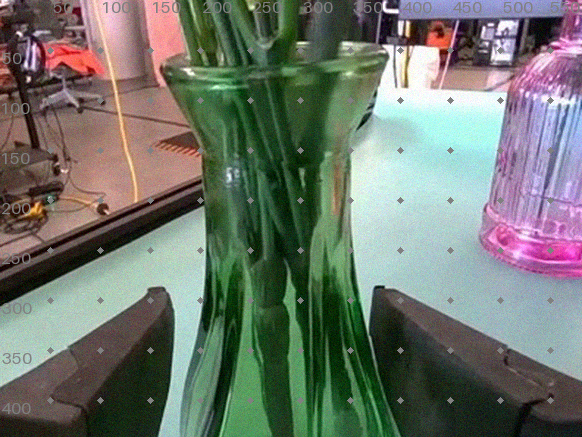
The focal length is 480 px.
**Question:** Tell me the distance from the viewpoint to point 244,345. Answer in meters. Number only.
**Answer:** 0.09

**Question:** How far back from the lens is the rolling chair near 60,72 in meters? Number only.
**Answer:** 4.16

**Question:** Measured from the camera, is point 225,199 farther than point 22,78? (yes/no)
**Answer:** No

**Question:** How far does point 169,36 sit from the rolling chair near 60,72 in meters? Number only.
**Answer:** 1.50

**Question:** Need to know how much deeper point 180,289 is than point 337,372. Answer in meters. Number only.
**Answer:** 0.15

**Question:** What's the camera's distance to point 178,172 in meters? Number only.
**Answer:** 2.83

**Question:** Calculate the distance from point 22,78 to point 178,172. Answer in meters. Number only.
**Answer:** 1.11

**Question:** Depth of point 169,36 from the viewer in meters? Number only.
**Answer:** 5.26

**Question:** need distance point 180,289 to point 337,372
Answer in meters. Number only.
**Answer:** 0.16

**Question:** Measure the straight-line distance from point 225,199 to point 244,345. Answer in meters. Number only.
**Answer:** 0.03

